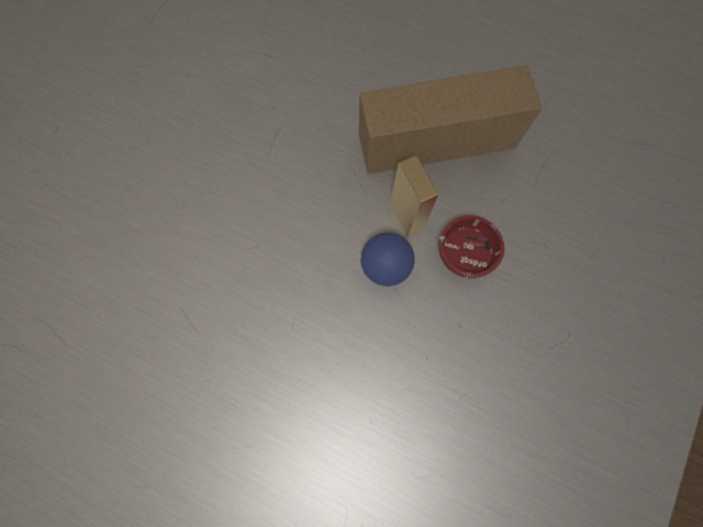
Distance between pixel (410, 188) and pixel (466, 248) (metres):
0.091 meters
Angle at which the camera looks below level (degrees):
75 deg
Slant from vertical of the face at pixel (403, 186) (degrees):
0 deg
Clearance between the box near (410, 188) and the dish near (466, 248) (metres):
0.015 meters
